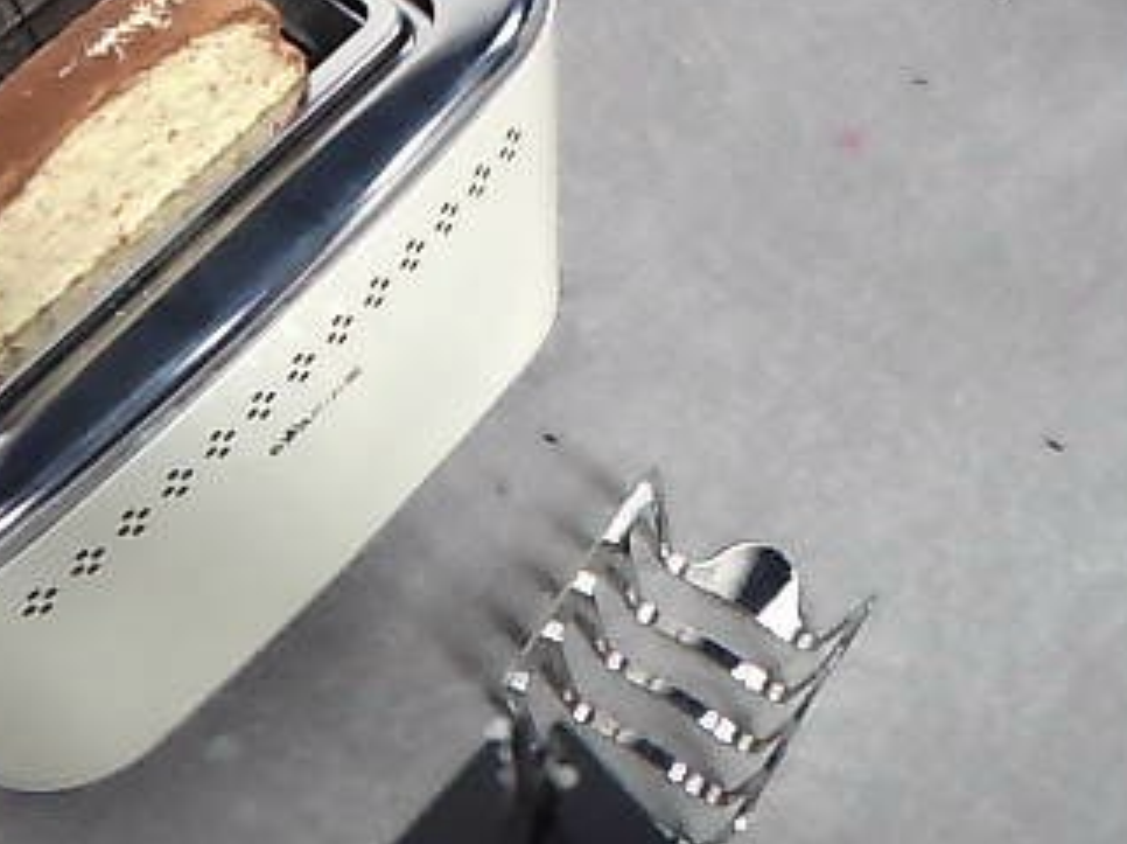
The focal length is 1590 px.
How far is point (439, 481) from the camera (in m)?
0.53
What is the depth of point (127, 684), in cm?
42.6
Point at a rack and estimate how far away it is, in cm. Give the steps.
Position in the image: (680, 670)
Endpoints: (558, 598), (794, 735)
Span in the image = sqrt((794 - 558)^2 + (735 - 598)^2) = 273 px
True span ≈ 8.4 cm
Distance = focal length * true span / span in the image = 1590 * 8.4 / 273 = 48.9 cm
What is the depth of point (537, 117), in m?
0.41
